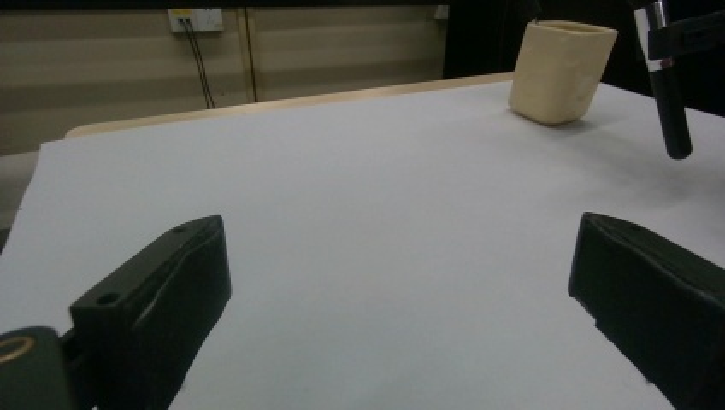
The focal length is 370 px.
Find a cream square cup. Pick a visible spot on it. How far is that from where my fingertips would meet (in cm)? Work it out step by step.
Where the fingertips would meet: pixel (394, 230), depth ≈ 11.4 cm
Cream square cup: pixel (565, 50), depth ≈ 41.3 cm
Forward = object depth − fingertip depth = 41.3 − 11.4 = 29.9 cm
Right of the fingertips ≈ 21.7 cm
Down from the fingertips ≈ -18.2 cm
Total distance = √(forward² + right² + down²) = √(29.9² + 21.7² + (-18.2)²) = 41.2 cm
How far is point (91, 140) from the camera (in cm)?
38.4
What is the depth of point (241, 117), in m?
0.450
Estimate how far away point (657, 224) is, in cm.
29.9
